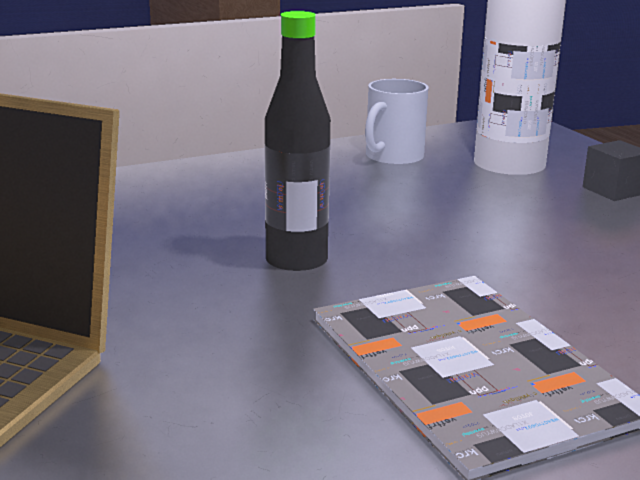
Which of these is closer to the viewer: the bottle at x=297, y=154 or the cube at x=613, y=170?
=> The nearer one is the bottle.
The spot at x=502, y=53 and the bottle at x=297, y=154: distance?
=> Best guess: 367 mm.
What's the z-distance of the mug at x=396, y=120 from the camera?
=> Looks like 1142 mm.
